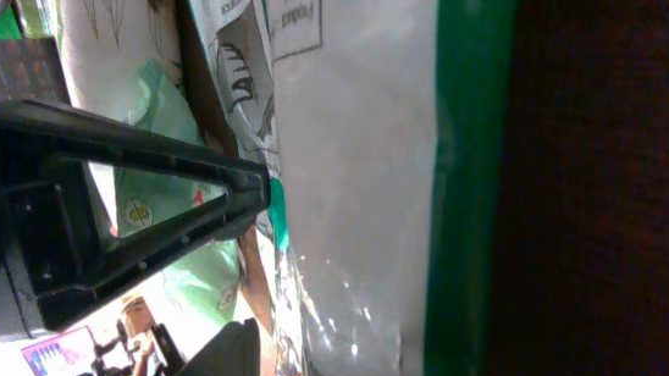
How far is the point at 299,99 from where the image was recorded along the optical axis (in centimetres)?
7.8

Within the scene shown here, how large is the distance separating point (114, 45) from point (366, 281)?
152 mm

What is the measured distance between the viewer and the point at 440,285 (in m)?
0.066

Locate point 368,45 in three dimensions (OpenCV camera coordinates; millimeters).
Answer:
(5, -23, 65)

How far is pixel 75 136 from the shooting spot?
0.340 ft

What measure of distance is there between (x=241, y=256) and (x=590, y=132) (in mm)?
164

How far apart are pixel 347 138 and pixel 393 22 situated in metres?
0.021

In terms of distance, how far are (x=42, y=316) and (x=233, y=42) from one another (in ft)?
0.317

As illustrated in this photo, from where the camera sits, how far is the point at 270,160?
127mm

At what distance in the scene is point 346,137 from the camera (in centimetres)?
7.2

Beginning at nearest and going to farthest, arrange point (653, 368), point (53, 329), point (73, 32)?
point (653, 368) → point (53, 329) → point (73, 32)

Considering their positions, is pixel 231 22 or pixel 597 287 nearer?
pixel 597 287

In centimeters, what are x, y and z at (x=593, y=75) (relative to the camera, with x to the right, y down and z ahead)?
(3.7, -1.6, 5.9)

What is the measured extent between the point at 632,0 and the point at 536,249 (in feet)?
0.132

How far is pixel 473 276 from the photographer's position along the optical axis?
2.62 inches

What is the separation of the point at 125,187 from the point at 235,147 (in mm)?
45

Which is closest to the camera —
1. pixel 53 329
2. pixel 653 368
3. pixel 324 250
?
pixel 653 368

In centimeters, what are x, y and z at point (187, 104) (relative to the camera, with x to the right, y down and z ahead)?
(-6.8, -3.9, 18.2)

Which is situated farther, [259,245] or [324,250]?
[259,245]

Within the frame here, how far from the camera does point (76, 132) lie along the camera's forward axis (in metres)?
0.104

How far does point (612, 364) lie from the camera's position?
0.217ft

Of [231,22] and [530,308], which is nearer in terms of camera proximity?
[530,308]

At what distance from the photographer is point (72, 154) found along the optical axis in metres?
0.105
